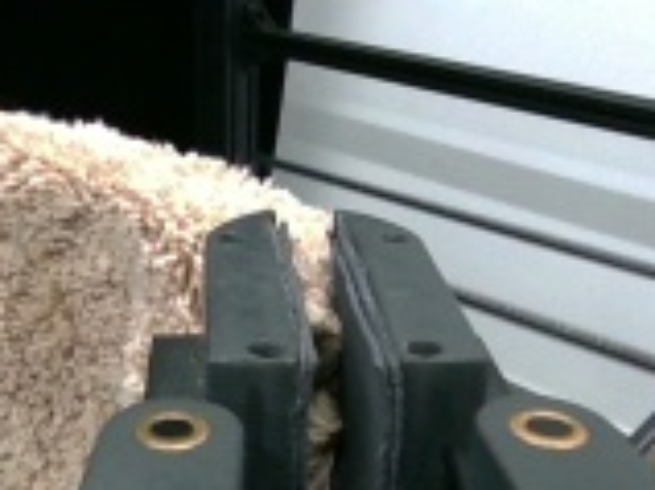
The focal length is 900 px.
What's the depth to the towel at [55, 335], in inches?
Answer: The towel at [55, 335] sits about 6.6 inches away.
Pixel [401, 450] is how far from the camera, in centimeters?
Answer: Pixel [401, 450] sits about 8.0 centimeters away.
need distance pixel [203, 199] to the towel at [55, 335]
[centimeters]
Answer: I'd say 4.9 centimeters.
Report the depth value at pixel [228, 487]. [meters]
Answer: Its depth is about 0.064 meters.
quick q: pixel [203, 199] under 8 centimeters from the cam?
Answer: no
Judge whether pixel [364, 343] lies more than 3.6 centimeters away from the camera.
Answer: yes
